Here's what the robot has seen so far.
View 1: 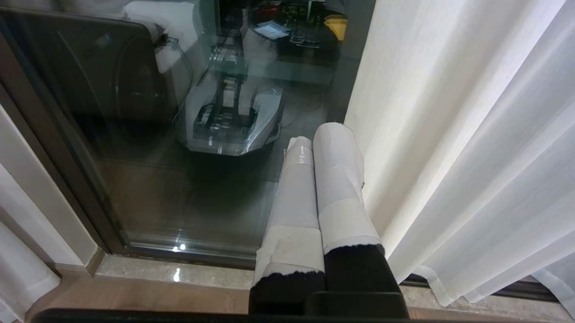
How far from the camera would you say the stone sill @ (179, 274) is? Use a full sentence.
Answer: The estimated depth of the stone sill @ (179, 274) from the camera is 116.2cm.
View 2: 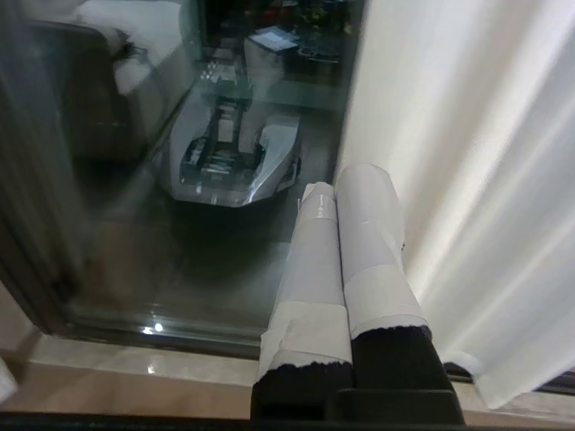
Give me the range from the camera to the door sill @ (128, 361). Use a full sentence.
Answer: The estimated depth of the door sill @ (128, 361) from the camera is 118.3cm.
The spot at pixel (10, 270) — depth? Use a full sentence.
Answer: The spot at pixel (10, 270) appears at a camera distance of 100.8cm.
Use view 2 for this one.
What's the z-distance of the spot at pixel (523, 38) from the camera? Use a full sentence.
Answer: Looking through the camera, the spot at pixel (523, 38) is about 38.3cm away.
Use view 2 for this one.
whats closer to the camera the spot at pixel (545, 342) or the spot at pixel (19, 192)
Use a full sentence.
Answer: Between the spot at pixel (545, 342) and the spot at pixel (19, 192), the one more in the foreground is the spot at pixel (19, 192).
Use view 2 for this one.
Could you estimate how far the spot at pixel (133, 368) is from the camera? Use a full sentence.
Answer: The distance between the lens and the spot at pixel (133, 368) is 116.9cm.
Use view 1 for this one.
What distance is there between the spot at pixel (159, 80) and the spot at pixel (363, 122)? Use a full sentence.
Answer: The 3D distance between the spot at pixel (159, 80) and the spot at pixel (363, 122) comes to 47.0cm.
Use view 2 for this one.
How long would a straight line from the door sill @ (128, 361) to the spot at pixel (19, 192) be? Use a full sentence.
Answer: The spot at pixel (19, 192) lies at a distance from the door sill @ (128, 361) of about 61.0cm.
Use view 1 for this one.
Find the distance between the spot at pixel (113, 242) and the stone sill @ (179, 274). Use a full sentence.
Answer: The straight-line distance between the spot at pixel (113, 242) and the stone sill @ (179, 274) is 29.3cm.
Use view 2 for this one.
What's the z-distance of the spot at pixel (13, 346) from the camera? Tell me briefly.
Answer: The spot at pixel (13, 346) is at a depth of 111.5cm.
